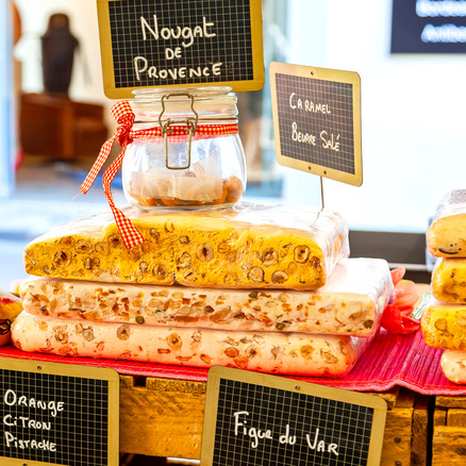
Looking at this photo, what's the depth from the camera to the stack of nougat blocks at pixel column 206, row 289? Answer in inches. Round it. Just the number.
47
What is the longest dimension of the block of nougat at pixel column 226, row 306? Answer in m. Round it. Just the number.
0.33
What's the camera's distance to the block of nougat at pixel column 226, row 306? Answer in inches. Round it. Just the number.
47
